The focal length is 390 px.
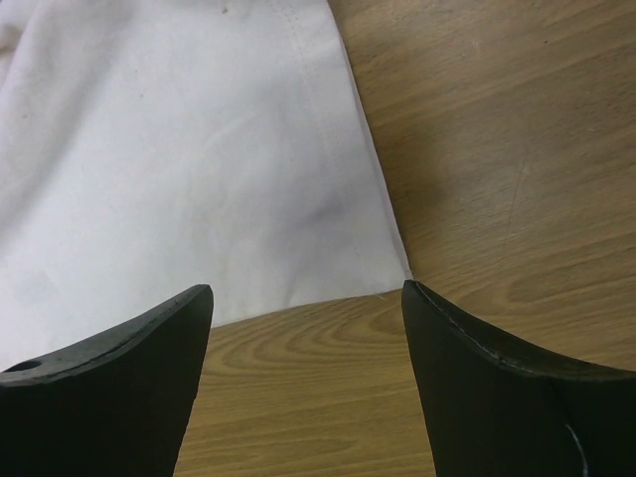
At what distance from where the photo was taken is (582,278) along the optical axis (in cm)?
17.1

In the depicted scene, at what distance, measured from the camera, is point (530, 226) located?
0.541 ft

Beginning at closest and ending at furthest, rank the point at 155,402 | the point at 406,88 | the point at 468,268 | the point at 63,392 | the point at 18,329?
the point at 63,392 < the point at 155,402 < the point at 406,88 < the point at 468,268 < the point at 18,329

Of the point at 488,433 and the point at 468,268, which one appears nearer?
the point at 488,433

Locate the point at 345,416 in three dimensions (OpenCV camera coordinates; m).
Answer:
(0.014, 0.099, 0.221)

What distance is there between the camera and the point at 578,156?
152 mm

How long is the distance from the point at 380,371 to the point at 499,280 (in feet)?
0.250

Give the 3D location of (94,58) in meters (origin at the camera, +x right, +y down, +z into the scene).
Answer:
(-0.092, -0.075, 0.159)

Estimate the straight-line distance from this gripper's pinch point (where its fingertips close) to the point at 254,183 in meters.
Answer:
0.055

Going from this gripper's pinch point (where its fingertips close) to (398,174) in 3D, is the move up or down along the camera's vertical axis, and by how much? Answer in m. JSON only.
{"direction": "up", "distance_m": 0.047}

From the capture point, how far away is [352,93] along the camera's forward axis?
0.500 ft

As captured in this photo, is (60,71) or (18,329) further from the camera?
(18,329)

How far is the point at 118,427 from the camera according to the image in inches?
3.20

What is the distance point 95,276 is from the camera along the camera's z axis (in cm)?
20.3

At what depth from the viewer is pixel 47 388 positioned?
6.1 centimetres

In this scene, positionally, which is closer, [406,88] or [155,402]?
[155,402]

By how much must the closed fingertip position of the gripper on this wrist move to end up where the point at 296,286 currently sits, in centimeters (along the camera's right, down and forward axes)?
(-0.6, 0.3, 4.1)

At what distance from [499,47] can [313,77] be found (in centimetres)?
6.9

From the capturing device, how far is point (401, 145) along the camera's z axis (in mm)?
158

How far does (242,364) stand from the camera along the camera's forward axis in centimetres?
21.5

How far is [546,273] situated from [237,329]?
0.151 metres

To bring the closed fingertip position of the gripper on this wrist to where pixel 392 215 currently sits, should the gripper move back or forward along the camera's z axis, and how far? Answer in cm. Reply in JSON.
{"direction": "forward", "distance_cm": 2.1}

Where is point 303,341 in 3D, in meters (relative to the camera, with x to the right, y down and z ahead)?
(-0.009, 0.052, 0.204)

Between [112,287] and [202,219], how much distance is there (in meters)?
0.068

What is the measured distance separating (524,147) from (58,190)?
0.208 m

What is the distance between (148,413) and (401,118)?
0.131 meters

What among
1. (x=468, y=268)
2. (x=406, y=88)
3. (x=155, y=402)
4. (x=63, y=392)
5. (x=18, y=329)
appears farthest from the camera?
(x=18, y=329)
